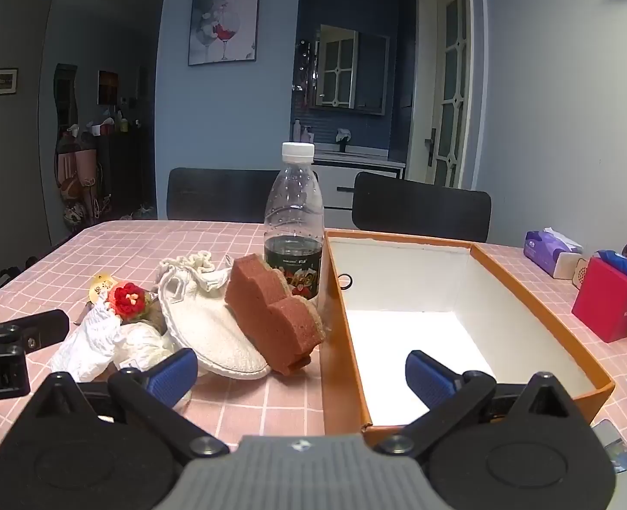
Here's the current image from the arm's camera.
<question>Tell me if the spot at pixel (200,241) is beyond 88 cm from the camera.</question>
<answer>no</answer>
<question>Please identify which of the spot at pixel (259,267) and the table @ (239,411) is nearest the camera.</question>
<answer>the table @ (239,411)</answer>
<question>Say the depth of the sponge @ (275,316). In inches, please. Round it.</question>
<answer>11 in</answer>
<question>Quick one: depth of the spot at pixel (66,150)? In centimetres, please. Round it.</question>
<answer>226 cm</answer>
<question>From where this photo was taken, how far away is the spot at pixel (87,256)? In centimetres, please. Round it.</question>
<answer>55 cm</answer>
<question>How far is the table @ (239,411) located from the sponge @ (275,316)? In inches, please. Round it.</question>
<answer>4 in</answer>
